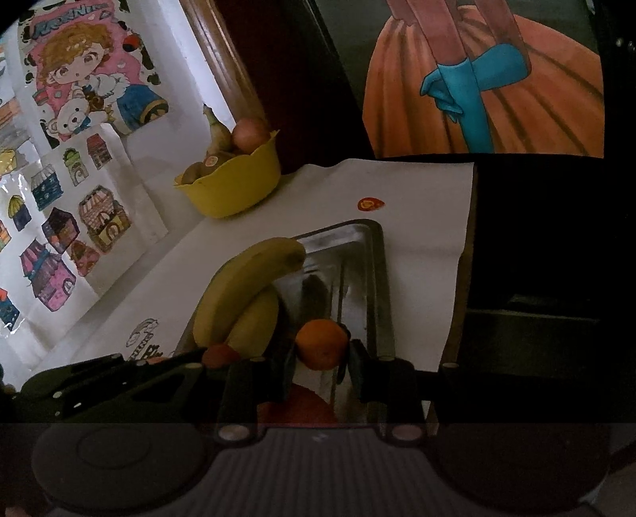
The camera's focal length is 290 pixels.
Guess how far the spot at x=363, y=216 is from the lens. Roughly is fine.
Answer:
35 centimeters
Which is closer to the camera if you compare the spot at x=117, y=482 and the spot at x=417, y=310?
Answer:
the spot at x=117, y=482
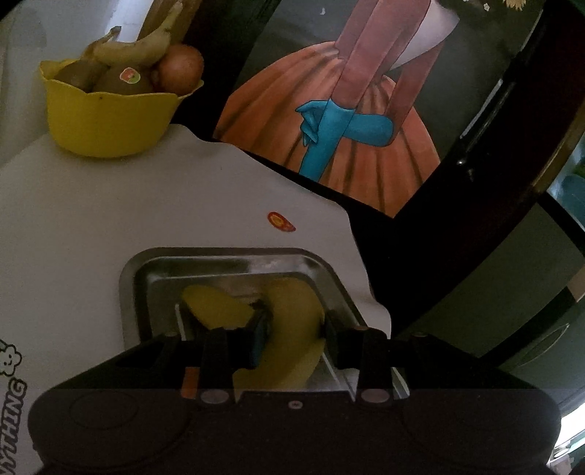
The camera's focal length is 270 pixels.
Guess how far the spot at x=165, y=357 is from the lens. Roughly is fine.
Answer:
8 centimeters
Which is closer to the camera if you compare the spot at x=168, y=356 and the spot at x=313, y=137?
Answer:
the spot at x=168, y=356
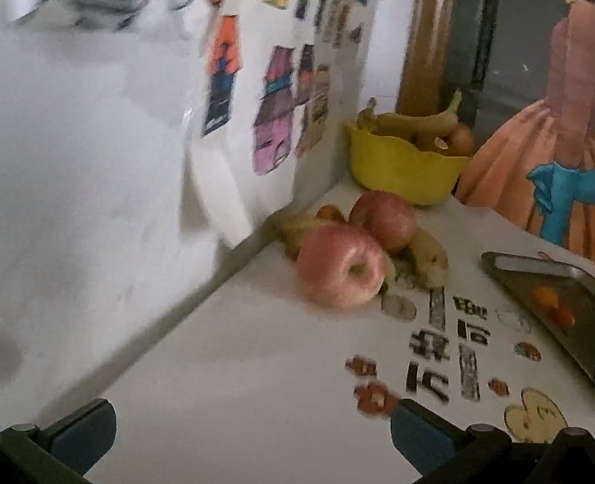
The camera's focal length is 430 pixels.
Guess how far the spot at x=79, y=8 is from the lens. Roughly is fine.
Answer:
13 centimeters
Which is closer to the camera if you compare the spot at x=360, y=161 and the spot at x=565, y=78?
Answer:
the spot at x=360, y=161
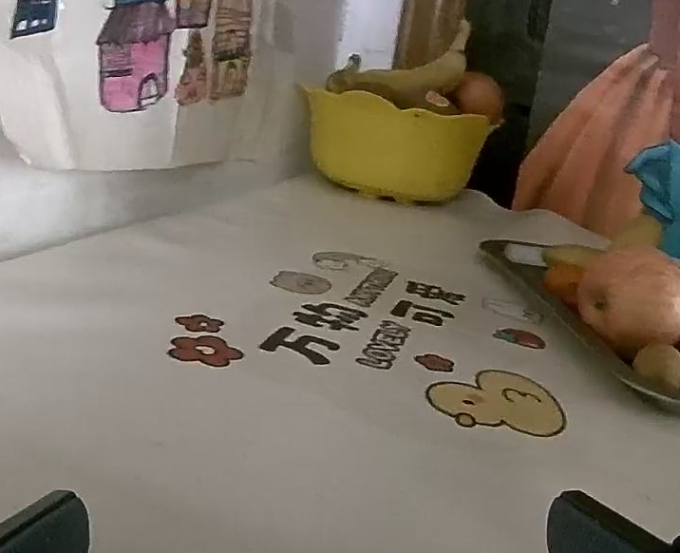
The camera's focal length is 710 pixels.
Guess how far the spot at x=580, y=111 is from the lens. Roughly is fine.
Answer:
100 centimeters
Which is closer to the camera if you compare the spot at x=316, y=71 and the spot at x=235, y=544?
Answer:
the spot at x=235, y=544
